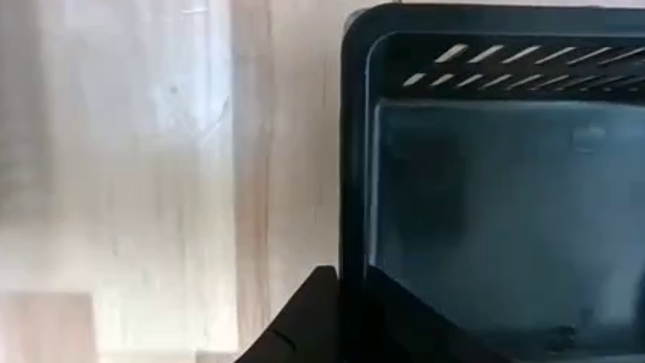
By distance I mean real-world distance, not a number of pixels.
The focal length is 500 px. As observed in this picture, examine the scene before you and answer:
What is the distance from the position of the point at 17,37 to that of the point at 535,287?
0.172m

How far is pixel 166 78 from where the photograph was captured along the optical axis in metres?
0.145

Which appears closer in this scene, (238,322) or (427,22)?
(427,22)

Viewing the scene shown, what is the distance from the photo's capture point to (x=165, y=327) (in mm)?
162

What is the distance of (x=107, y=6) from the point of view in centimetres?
14.0

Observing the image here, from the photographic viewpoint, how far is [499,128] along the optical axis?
0.149m

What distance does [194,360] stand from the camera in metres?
0.165

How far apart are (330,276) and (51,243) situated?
0.338 feet

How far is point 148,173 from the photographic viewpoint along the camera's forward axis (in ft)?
0.494

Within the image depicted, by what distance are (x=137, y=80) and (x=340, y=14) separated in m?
0.061

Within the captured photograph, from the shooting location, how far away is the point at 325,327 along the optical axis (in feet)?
0.244

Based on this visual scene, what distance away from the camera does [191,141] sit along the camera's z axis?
5.88 inches

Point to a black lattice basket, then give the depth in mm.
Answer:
(557, 212), 155 mm

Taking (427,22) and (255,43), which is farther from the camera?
(255,43)

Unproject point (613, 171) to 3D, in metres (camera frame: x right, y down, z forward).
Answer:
(0.089, -0.003, 0.155)

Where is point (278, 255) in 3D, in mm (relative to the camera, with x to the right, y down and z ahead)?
(-14, 24, 159)

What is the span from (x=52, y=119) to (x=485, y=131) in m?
0.127
